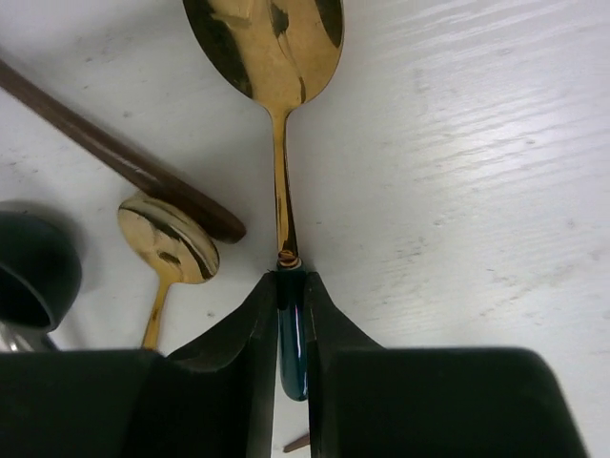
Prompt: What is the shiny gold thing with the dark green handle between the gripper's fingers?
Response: It is a spoon.

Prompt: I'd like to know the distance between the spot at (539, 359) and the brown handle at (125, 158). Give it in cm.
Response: 12cm.

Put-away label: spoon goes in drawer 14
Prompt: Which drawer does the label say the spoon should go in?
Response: Drawer 14

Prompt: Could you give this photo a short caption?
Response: Utensils on a pale surface

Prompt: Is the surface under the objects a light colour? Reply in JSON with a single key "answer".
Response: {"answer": "yes"}

